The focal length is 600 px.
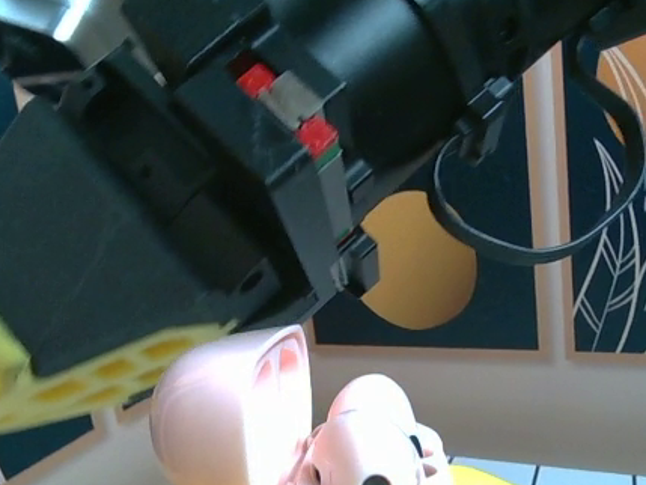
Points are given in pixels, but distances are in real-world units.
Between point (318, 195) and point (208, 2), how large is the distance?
36 mm

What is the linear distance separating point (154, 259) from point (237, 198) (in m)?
0.02

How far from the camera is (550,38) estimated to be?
5.69 inches

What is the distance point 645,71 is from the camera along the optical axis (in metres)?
0.60

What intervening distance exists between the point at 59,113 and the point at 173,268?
1.69 inches

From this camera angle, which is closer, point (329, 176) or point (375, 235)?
point (329, 176)

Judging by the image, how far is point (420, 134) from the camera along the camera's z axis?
13.4 cm

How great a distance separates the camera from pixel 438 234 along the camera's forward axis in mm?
732

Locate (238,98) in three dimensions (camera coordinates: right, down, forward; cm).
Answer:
(-1.3, -2.3, 9.8)

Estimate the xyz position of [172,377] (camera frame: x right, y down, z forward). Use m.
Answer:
(-0.019, 0.017, 0.076)

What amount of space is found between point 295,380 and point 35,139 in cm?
7.7

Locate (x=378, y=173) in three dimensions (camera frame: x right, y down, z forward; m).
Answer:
(0.012, -0.015, 0.131)

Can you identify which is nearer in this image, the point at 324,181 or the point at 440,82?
the point at 324,181

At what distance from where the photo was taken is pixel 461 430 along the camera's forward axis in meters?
0.76

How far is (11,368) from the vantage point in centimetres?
10.8

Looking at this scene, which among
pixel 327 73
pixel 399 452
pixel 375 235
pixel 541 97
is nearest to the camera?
pixel 399 452

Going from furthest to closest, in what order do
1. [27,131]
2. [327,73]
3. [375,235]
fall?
1. [375,235]
2. [27,131]
3. [327,73]

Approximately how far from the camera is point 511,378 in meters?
0.72

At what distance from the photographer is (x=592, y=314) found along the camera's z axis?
0.67 metres

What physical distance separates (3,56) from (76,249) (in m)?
0.08

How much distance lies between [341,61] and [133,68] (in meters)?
0.04

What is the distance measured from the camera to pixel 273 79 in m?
0.10

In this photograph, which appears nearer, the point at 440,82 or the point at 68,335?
the point at 68,335
